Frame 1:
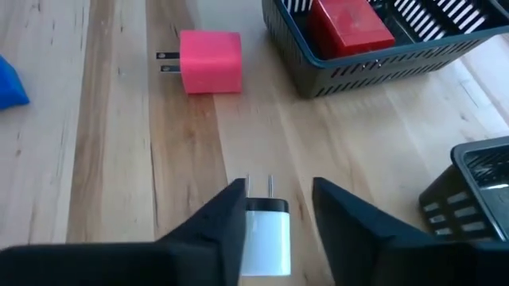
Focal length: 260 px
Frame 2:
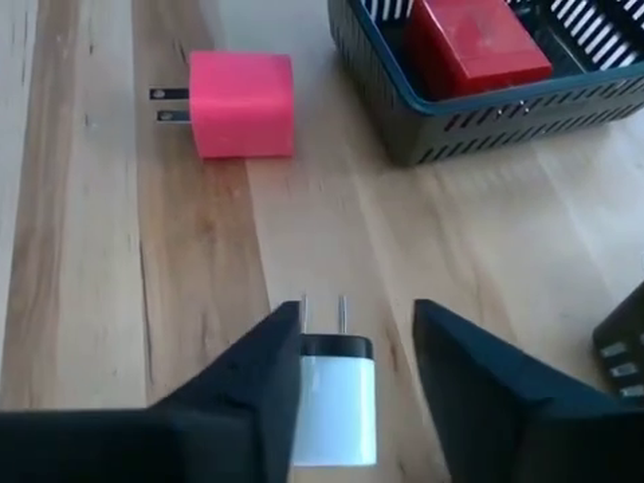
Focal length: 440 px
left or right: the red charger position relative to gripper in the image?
right

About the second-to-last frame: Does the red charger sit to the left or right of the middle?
right

